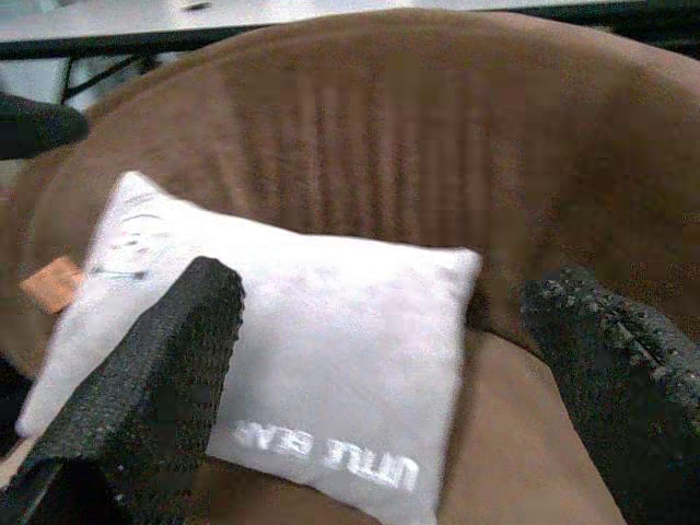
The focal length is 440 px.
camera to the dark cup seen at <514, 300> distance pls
No dark cup visible

The surface at <290, 234> closer than the surface at <277, 453>?
No

Is there a pillow in this image?
Yes

camera to the orange tag distance pls
48.0 cm

